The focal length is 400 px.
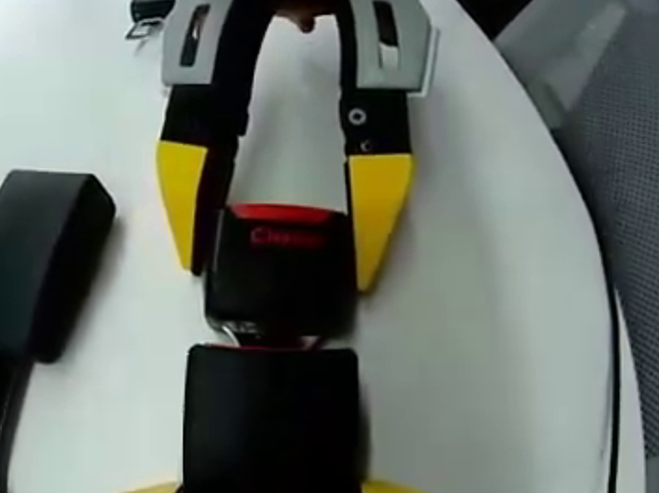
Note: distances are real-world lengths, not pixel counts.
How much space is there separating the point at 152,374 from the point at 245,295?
0.048 meters

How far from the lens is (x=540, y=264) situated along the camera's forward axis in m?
0.177

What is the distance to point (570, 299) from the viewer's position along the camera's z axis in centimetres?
17.0

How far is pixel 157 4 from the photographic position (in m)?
0.222

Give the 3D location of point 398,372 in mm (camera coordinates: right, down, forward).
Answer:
(27, 46, 141)

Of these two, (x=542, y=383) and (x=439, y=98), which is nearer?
(x=542, y=383)

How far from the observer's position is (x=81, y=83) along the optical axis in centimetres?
20.0

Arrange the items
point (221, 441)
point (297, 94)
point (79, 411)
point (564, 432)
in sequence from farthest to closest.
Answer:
point (297, 94), point (564, 432), point (79, 411), point (221, 441)

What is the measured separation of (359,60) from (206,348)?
0.104m

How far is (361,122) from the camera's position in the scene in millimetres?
127

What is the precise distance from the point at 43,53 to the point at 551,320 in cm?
37.2

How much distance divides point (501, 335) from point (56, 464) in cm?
18.6

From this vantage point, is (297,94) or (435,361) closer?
(435,361)

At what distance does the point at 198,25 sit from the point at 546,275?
0.188 metres

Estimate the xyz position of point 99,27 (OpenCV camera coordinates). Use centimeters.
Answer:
(-16.8, -18.1, 23.7)

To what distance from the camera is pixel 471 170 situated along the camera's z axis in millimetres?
198

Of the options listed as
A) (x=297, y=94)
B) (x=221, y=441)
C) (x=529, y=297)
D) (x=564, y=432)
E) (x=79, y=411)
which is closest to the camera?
(x=221, y=441)

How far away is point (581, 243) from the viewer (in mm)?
190

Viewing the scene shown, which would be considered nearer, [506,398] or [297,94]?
[506,398]

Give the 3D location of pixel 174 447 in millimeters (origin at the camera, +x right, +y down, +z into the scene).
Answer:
(-52, 69, 115)

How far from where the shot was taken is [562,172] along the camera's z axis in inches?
8.46

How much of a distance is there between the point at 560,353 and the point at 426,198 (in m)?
0.096

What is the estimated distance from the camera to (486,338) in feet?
0.503
